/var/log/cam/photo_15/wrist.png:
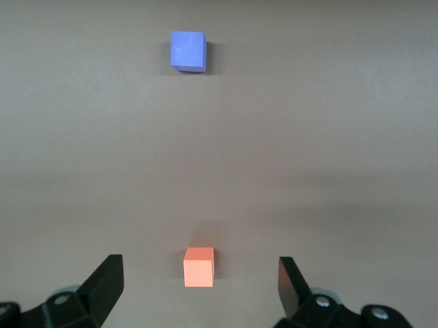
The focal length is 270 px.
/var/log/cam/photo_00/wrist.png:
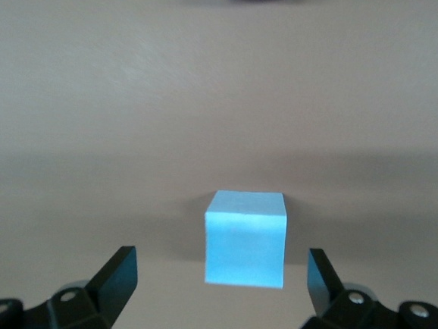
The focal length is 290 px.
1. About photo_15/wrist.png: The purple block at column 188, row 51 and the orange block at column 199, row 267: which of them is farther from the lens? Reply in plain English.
That's the orange block.
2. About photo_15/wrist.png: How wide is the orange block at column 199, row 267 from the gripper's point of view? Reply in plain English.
I'd say 0.066 metres.
